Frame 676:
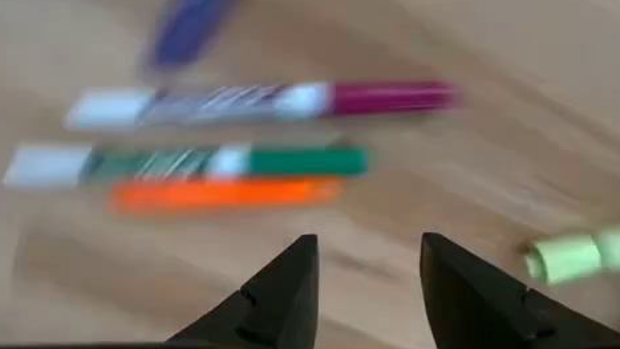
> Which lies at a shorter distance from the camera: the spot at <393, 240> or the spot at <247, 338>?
It's the spot at <247, 338>.
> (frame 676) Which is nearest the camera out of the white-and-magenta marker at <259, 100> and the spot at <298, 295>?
Looks like the spot at <298, 295>.
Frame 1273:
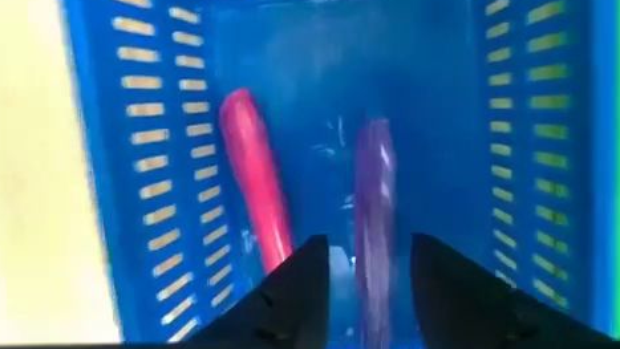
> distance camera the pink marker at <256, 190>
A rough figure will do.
Around 144 mm.
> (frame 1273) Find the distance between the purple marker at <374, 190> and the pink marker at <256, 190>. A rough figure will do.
39 mm
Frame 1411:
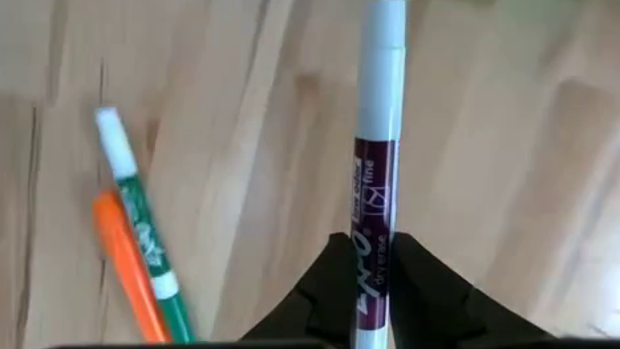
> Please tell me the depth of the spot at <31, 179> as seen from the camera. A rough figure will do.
The depth is 199 mm.
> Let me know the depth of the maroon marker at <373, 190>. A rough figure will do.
The maroon marker at <373, 190> sits about 91 mm away.
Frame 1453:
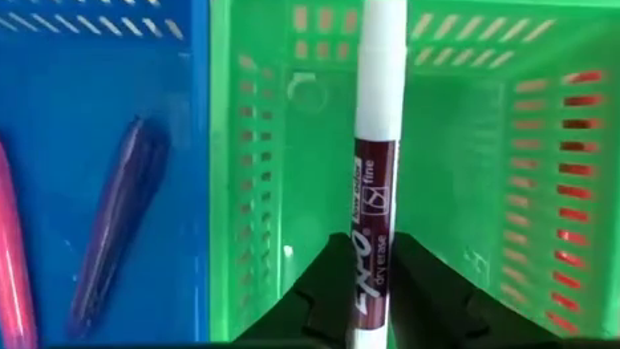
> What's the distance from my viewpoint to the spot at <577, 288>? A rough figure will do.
118 mm from the camera.
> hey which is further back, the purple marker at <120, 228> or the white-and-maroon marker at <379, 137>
The purple marker lies farther out.
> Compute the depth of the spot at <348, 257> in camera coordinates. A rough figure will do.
Looks like 89 mm.
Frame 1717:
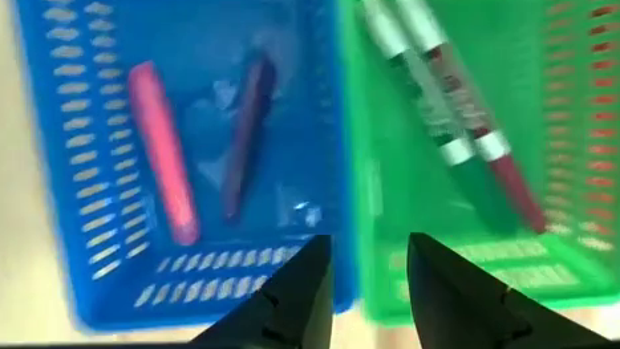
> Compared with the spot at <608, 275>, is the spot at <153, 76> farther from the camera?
yes
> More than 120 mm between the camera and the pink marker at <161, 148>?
yes
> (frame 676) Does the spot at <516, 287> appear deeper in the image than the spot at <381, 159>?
no
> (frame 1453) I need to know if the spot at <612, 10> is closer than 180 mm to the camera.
yes
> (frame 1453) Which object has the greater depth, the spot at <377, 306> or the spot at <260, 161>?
The spot at <260, 161> is further.
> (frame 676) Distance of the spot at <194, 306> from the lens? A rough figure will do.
Looks like 211 mm.
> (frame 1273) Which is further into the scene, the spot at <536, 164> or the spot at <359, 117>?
The spot at <359, 117> is further away.
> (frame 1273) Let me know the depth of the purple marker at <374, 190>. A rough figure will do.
142 mm, roughly.
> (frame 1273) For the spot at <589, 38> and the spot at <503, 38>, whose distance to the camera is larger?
The farther one is the spot at <503, 38>.
